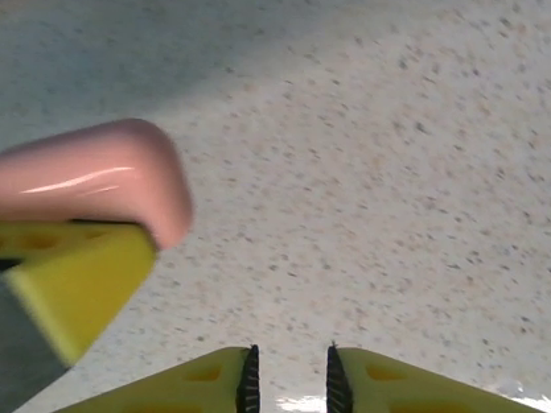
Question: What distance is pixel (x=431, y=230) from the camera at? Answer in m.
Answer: Depth: 0.248 m.

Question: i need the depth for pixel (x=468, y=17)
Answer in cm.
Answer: Its depth is about 22.8 cm.

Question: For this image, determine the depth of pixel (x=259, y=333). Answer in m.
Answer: Roughly 0.300 m.

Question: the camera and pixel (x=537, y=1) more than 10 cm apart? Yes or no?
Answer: yes

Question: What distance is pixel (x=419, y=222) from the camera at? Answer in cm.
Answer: Maybe 25.0 cm.

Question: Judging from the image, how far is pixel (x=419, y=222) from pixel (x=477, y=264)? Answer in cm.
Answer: My estimate is 3.3 cm.

